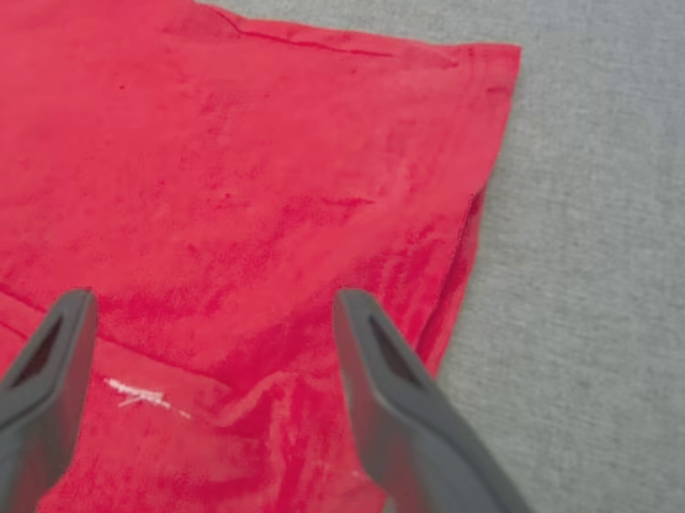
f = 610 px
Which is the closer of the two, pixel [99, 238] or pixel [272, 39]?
Looks like pixel [99, 238].
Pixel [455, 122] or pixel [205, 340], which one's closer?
Closer: pixel [205, 340]
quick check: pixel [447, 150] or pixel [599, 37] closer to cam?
Pixel [447, 150] sits closer.
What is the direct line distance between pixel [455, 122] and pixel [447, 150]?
It comes to 0.5in.
